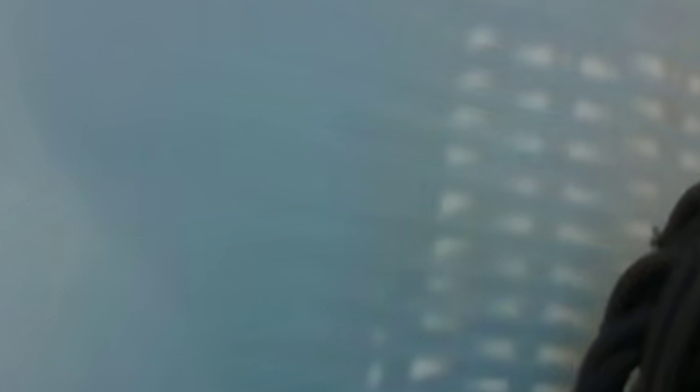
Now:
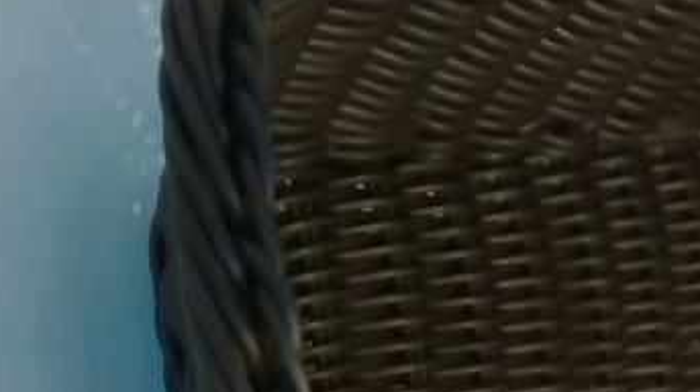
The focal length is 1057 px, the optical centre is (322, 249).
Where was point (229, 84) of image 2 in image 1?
moved
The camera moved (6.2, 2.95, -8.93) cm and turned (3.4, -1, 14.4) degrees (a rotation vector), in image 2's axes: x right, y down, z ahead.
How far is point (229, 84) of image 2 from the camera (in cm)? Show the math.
Match in image 1: it moved, so can't triangulate
Depth by eye ~ 12.7 cm
